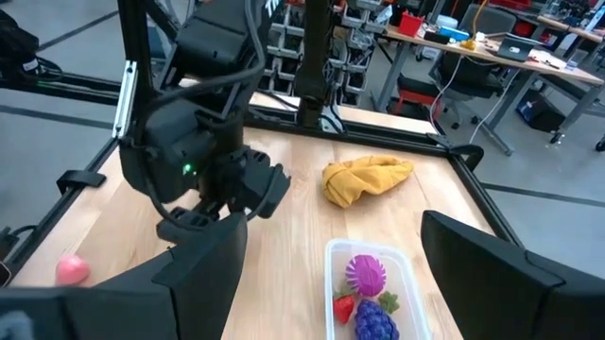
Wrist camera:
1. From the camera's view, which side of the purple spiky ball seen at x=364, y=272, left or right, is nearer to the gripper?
left
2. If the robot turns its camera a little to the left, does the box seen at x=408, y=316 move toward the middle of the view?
no
